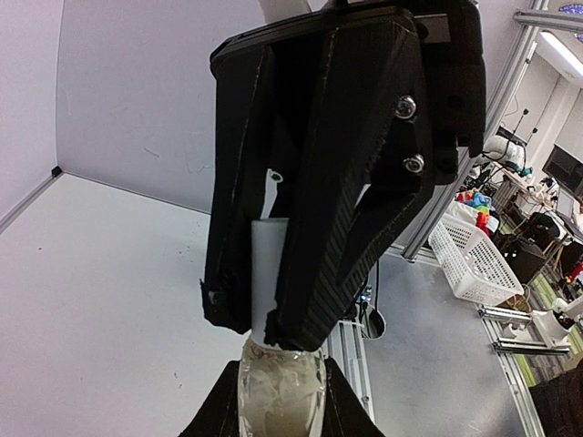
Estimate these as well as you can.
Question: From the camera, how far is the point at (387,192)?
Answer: About 10 cm

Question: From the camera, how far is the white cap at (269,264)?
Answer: About 7 cm

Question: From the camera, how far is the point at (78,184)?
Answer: About 69 cm

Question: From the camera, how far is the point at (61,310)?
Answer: About 42 cm

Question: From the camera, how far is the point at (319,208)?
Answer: About 6 cm

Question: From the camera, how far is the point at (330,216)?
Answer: About 6 cm

